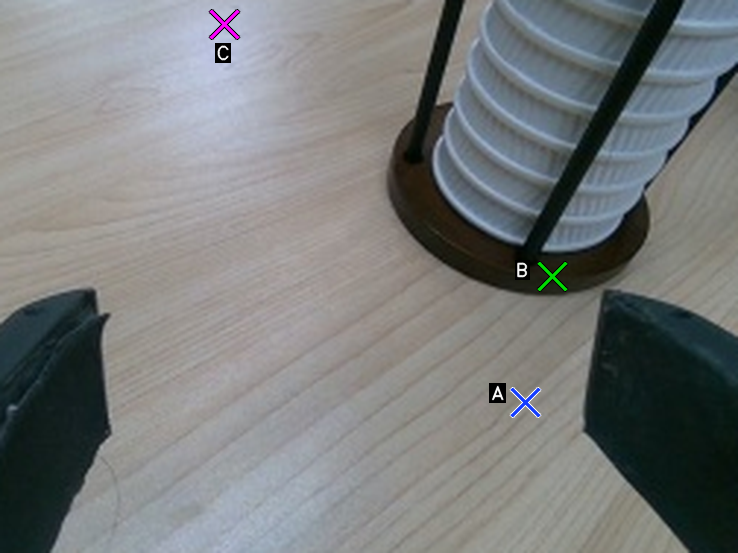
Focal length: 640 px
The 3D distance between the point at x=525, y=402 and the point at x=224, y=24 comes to 0.242 m.
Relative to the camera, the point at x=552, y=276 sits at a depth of 0.243 m.
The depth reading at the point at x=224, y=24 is 0.328 m.
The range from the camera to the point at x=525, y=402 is 0.217 m.
